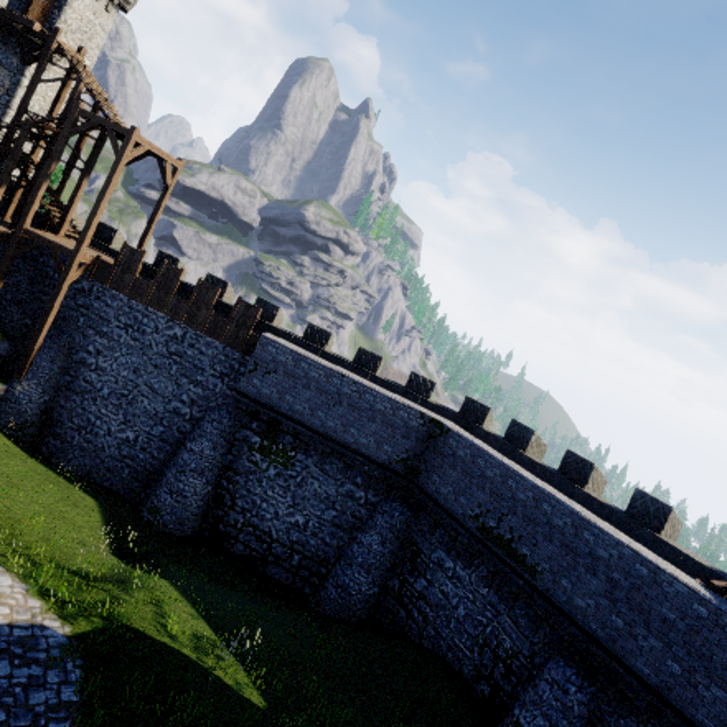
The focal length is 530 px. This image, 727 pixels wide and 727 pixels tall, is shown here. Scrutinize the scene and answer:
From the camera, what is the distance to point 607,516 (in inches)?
750

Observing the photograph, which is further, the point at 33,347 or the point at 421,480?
the point at 33,347

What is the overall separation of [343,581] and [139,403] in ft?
38.2

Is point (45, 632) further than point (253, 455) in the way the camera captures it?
No

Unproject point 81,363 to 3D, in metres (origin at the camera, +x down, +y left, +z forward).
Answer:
(-0.10, 12.61, 24.42)

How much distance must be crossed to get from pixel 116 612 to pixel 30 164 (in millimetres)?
23384

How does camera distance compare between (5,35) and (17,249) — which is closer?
(17,249)

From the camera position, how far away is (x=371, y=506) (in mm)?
22227

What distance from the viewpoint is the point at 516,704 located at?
1549cm

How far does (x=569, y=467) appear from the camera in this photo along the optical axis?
68.7 ft

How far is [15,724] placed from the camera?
10367 millimetres

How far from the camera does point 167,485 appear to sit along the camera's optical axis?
22.3 m

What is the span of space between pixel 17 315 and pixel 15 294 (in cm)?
97

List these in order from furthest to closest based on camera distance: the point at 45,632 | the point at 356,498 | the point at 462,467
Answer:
the point at 356,498 → the point at 462,467 → the point at 45,632

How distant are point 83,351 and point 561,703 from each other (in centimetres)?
2243

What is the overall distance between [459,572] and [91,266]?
20.2 meters

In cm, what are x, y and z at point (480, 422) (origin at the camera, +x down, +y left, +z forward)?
(271, -557, 2487)

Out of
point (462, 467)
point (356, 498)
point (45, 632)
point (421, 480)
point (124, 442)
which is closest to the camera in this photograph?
point (45, 632)

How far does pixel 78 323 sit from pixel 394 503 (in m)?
16.2

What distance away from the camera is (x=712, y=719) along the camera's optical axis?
12279 millimetres

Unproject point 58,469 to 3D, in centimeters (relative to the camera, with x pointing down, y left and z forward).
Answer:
(422, 1242, 2269)

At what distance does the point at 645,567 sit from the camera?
14.1 meters

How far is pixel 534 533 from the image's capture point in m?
16.7
